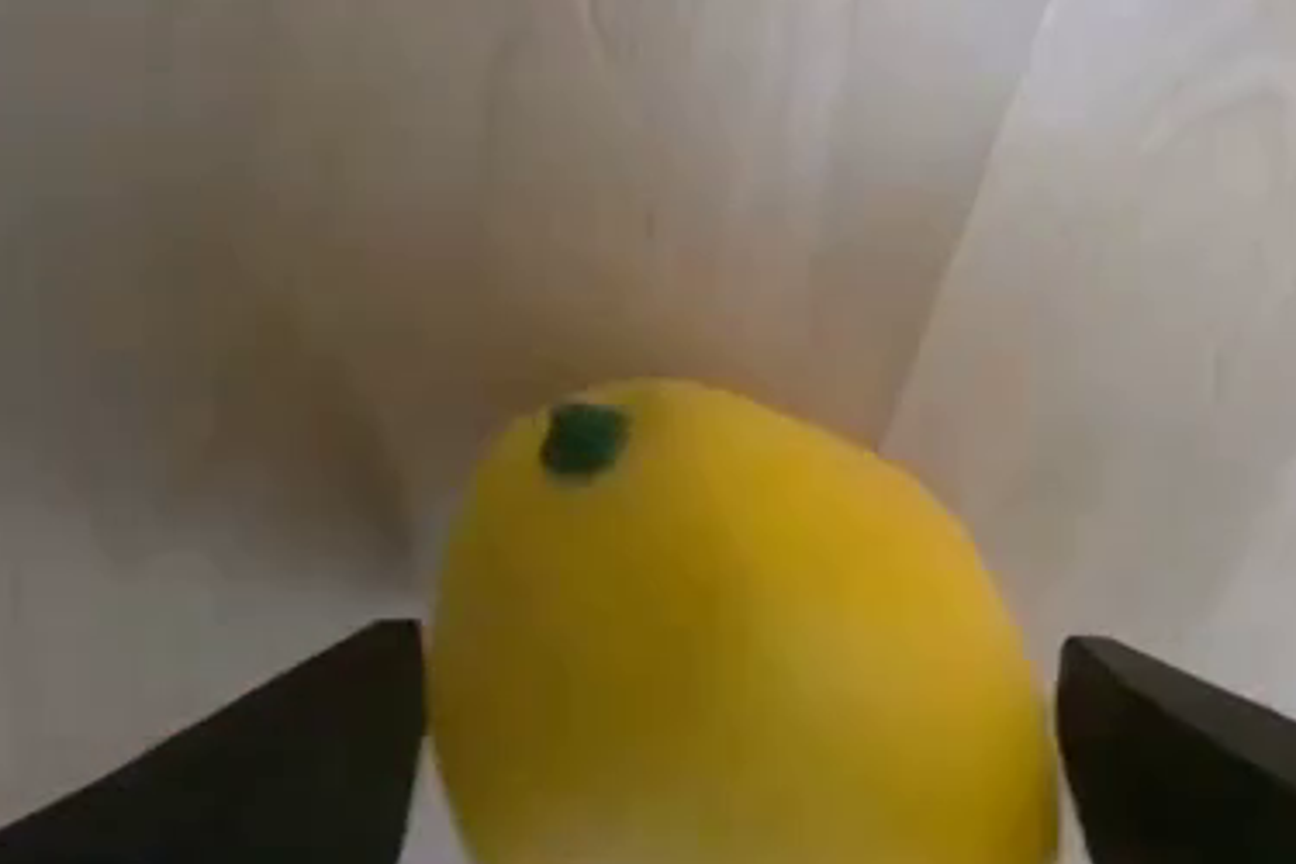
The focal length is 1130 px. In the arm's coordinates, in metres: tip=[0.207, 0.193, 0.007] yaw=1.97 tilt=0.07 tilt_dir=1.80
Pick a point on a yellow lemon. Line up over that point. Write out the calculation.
Yellow lemon: at (737, 734)
Going straight down, the gripper lands at: (756, 673)
Gap right in the image ~ -0.006 m
Gap up in the image ~ 0.011 m (measured in the arm's xy plane; from this camera angle, the point appears below the landing spot)
Image right, in the arm's axes = (cos(yaw), sin(yaw)) = (cos(1.97), sin(1.97)) = (-0.389, 0.921)
Image up, in the arm's axes = (-sin(yaw), cos(yaw)) = (-0.921, -0.389)
Move = gap right * image right + gap up * image up = -0.006 * (-0.389, 0.921) + 0.011 * (-0.921, -0.389) = (-0.008, -0.010) m
New position = tip + move = (0.207, 0.193) + (-0.008, -0.010) = (0.199, 0.183) m
Distance to move = sqrt((-0.008)**2 + (-0.010)**2) = 0.013 m
Lined up to begin with (within 0.02 m)? 0.013 < 0.02, so yes
